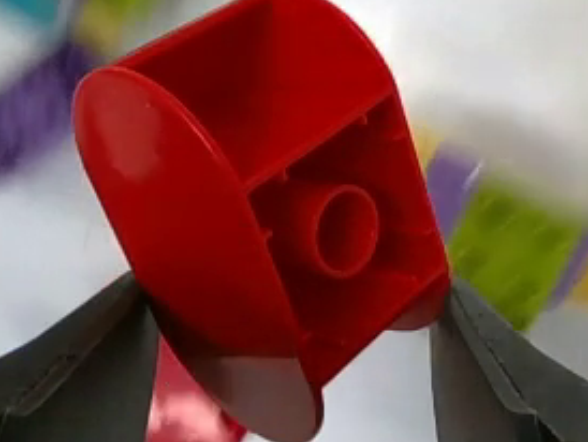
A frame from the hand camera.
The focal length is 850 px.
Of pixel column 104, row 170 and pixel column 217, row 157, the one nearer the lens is pixel column 217, row 157.
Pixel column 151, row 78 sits 10.7 cm from the camera.
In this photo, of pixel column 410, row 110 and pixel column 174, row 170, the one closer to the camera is pixel column 174, row 170.
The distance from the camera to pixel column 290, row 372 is 11.6 cm.
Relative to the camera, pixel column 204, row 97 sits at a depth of 11.2 cm.
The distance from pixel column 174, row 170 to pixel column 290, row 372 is 3.2 cm.
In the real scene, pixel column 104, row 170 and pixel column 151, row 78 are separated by 2.1 cm, point to point.
